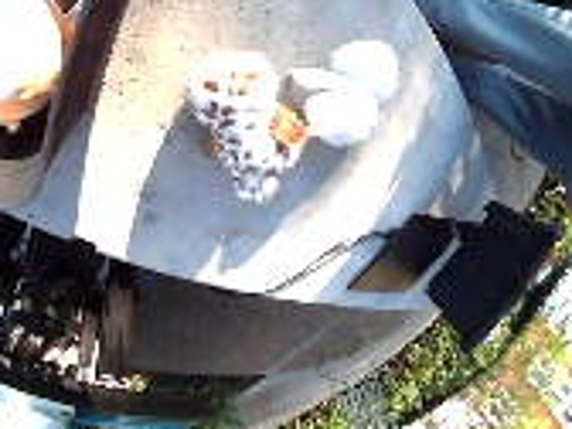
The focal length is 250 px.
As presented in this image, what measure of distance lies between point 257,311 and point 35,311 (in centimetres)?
124.5

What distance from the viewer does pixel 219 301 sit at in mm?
1320

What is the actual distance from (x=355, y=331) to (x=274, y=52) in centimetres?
255.6

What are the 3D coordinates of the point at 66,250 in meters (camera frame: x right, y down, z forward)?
(-0.487, 0.113, 0.464)

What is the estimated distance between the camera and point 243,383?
2.21 meters

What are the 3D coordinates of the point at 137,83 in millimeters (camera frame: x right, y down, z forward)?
(-155, -133, 217)

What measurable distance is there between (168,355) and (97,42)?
72.59 inches

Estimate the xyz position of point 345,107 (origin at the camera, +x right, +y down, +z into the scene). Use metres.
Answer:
(0.069, -0.113, 0.264)

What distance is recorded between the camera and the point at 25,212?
24.6 cm

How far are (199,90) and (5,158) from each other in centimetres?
19.1

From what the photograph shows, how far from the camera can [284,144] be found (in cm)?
25.1

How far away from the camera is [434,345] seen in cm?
359.4

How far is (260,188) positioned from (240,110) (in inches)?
3.65

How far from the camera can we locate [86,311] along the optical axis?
20.58 inches

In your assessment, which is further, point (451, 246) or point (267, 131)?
point (451, 246)

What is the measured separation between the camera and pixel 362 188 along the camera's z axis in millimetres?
463

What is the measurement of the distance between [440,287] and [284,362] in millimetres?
1695

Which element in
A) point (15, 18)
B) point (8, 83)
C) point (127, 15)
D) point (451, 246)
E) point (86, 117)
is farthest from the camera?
point (451, 246)

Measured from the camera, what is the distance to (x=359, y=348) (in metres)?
2.77

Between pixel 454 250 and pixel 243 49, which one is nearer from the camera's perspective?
pixel 243 49

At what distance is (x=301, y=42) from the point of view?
267 mm

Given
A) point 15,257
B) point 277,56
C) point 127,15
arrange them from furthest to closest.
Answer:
point 15,257
point 277,56
point 127,15
